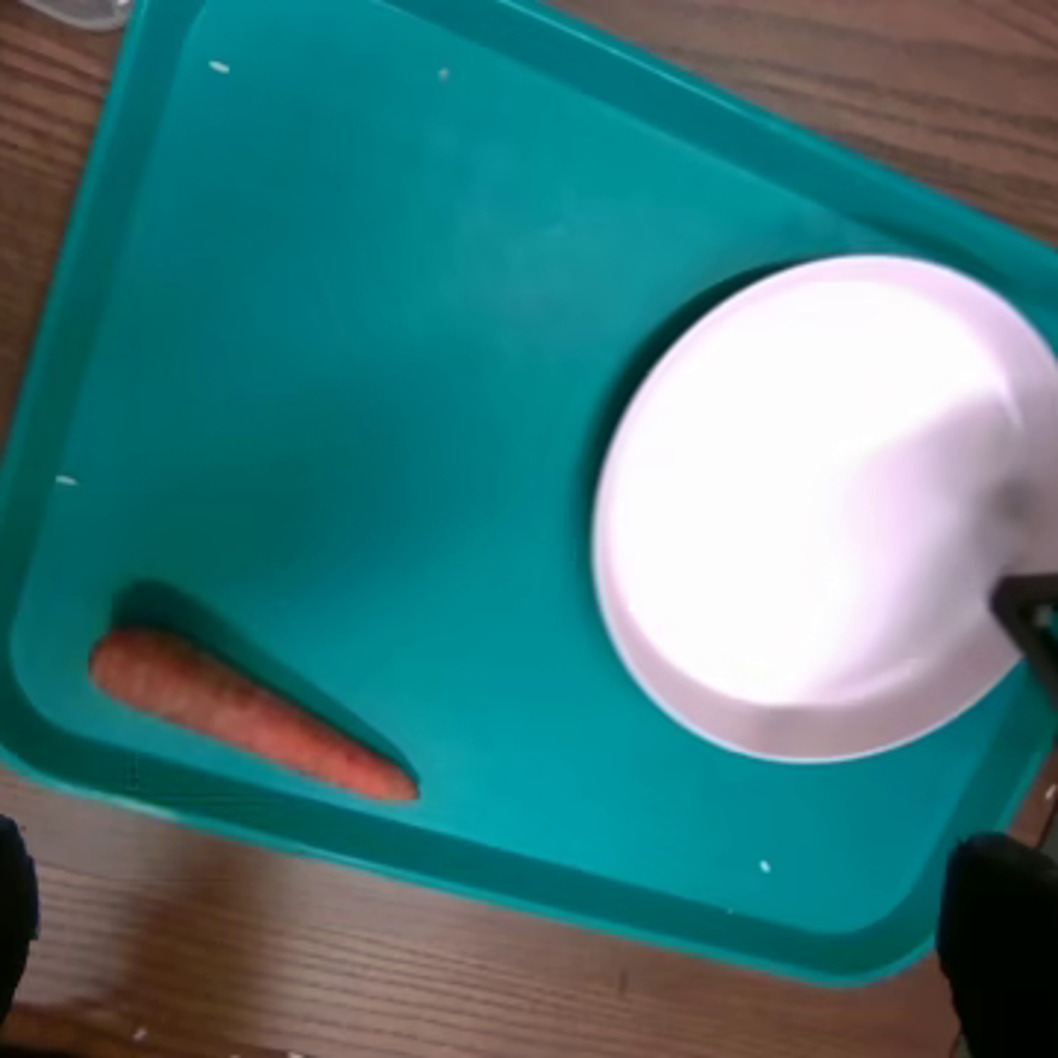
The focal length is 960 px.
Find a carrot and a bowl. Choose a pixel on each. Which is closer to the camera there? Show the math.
Carrot: pixel (157, 674), depth ≈ 32.1 cm
Bowl: pixel (844, 474), depth ≈ 35.7 cm
Depths: 32.1 < 35.7
Answer: carrot
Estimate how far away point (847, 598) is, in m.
0.372
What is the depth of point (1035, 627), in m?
0.350
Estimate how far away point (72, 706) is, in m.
0.341
